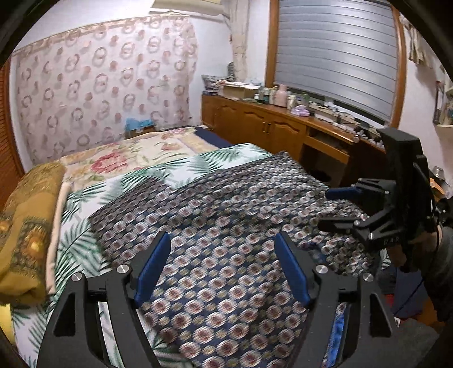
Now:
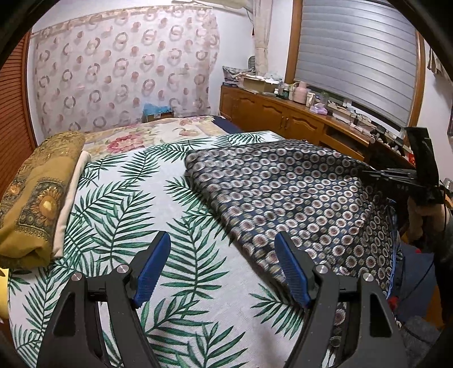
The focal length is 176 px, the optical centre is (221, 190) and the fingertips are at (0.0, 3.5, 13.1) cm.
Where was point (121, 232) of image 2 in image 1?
[105, 268]
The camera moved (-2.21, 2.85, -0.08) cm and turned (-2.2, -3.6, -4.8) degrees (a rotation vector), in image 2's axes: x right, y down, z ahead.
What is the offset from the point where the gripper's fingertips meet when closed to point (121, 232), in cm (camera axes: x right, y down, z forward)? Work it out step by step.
Match in image 1: (105, 268)
Lens distortion: too large to triangulate
Depth by eye ≈ 18.0 cm
Right of the camera ≈ -11.9 cm
Down from the camera ≈ 4.9 cm
From the fingertips = (right, down, depth) - fingertips = (-11.9, 4.9, 18.0) - (0.0, 3.5, 13.1) = (-11.9, 1.4, 4.9) cm
Is that point where the fingertips would close? no
